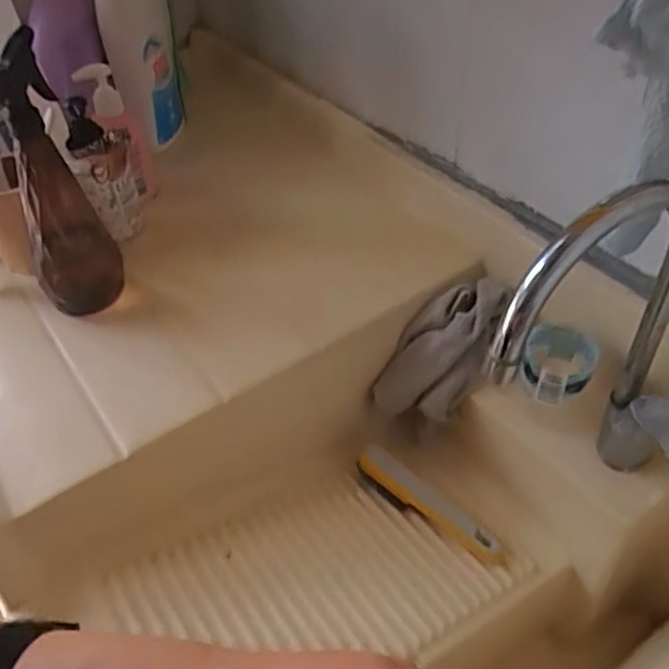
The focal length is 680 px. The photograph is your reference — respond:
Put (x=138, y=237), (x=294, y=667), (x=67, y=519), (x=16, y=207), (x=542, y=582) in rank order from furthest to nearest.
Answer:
(x=138, y=237) → (x=16, y=207) → (x=542, y=582) → (x=67, y=519) → (x=294, y=667)

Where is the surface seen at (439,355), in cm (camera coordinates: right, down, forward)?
(10.4, 2.1, 68.0)

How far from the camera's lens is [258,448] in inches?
25.21

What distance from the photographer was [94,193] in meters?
0.72

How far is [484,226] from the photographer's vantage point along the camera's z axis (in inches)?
28.38

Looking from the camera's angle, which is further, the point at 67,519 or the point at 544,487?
the point at 544,487

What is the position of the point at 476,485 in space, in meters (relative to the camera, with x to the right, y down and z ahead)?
(0.142, 0.151, 0.684)

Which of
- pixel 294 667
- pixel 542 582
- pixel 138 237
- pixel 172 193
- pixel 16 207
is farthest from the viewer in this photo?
pixel 172 193

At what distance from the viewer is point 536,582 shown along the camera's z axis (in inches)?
24.97

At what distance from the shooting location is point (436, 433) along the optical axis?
0.70 m

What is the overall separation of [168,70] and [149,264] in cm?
28.5

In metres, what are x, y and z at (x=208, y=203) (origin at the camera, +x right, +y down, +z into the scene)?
(-0.154, -0.161, 0.838)

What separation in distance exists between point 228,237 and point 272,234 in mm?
52

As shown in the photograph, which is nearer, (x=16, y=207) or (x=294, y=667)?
(x=294, y=667)

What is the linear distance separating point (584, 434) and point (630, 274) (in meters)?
0.16

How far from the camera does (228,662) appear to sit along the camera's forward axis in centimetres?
29.2

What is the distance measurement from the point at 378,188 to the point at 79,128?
327 millimetres

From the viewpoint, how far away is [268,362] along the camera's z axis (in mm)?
645

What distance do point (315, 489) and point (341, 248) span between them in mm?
258

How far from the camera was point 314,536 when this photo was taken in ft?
2.22

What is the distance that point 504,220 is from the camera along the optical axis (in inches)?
27.86

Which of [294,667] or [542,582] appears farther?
[542,582]

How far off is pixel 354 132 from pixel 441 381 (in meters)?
0.34
